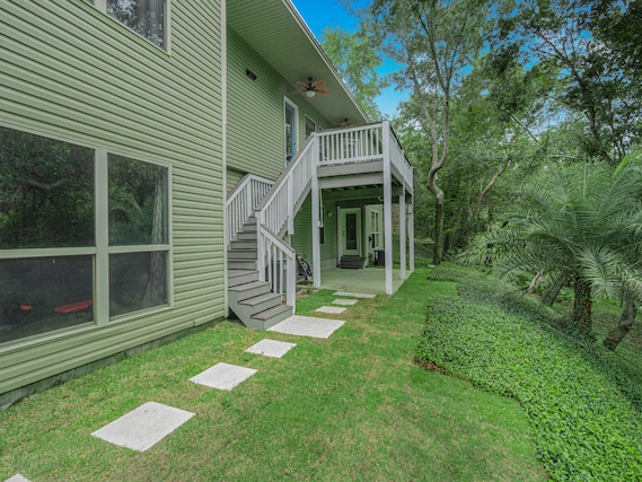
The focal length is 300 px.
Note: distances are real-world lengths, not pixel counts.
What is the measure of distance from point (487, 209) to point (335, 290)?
12718mm

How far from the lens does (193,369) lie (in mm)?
3057

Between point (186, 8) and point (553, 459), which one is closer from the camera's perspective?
point (553, 459)

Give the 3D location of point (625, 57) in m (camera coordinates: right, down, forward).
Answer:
(5.78, -3.49, 5.50)

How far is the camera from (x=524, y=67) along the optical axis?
8.11 meters

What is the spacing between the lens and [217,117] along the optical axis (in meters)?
4.69

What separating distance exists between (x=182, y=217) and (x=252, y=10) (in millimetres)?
4662

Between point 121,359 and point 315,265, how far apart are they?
470cm

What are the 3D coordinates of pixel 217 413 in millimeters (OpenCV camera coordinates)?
(-802, 1337, 2317)

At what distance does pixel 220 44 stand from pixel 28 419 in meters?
5.21

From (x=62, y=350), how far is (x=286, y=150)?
6994mm

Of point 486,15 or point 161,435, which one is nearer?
point 161,435

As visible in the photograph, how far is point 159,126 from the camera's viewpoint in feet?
12.0

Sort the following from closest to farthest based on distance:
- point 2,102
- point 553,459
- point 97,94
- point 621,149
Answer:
1. point 553,459
2. point 2,102
3. point 97,94
4. point 621,149

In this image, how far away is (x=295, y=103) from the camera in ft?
29.2

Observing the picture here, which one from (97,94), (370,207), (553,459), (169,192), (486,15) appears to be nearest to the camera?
(553,459)

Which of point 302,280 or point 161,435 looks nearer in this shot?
point 161,435

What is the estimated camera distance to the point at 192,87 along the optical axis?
4.19 metres

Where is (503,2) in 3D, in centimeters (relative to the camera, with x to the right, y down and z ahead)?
(519, -675, 830)

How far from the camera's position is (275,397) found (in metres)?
2.54

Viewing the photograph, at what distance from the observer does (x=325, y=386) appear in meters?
2.72

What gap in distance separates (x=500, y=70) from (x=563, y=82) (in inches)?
59.3

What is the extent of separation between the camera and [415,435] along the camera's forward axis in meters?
2.08
